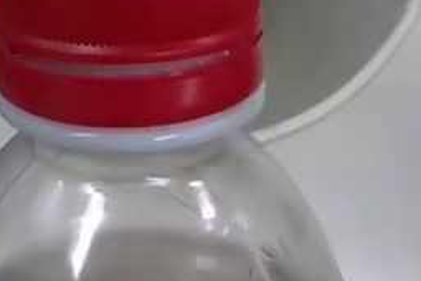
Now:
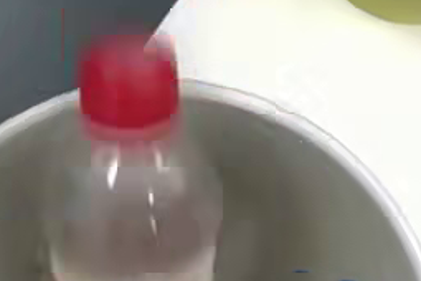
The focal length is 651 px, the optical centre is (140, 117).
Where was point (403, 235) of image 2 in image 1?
out of view
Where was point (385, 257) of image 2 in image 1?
out of view
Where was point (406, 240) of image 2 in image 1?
out of view
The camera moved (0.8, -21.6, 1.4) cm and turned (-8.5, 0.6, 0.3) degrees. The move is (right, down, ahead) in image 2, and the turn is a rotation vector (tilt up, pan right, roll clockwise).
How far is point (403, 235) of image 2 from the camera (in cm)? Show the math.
Match in image 1: out of view, so can't triangulate
Estimated depth ≈ 23.2 cm
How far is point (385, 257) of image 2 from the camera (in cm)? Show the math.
Match in image 1: out of view, so can't triangulate
Estimated depth ≈ 24.6 cm
